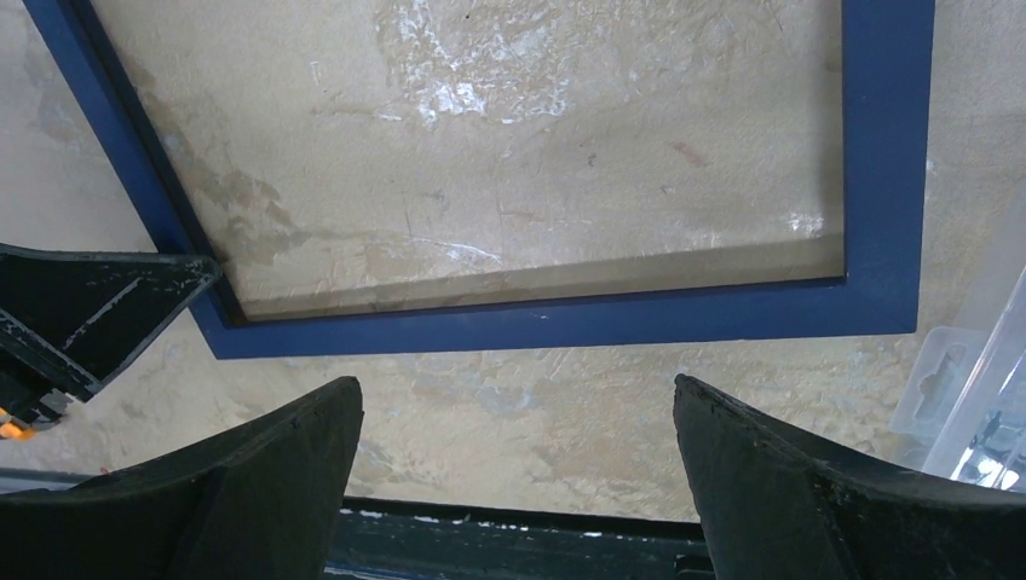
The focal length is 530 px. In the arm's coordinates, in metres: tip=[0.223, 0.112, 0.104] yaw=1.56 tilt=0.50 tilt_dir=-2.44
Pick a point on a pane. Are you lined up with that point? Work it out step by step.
Pane: at (457, 151)
Going straight down, the gripper lands at: (587, 272)
Error right in the image ≈ -0.058 m
Error up in the image ≈ 0.047 m
Image right, in the arm's axes = (cos(yaw), sin(yaw)) = (cos(1.56), sin(1.56)) = (0.011, 1.000)
Image up, in the arm's axes = (-sin(yaw), cos(yaw)) = (-1.000, 0.011)
Move = error right × image right + error up × image up = -0.058 × (0.011, 1.000) + 0.047 × (-1.000, 0.011) = (-0.048, -0.057) m
Target = tip + move = (0.223, 0.112) + (-0.048, -0.057) = (0.175, 0.055) m
Length of the move = √((-0.048)² + (-0.057)²) = 0.075 m
Lined up (within 0.02 m)? 0.075 ≥ 0.02, so no
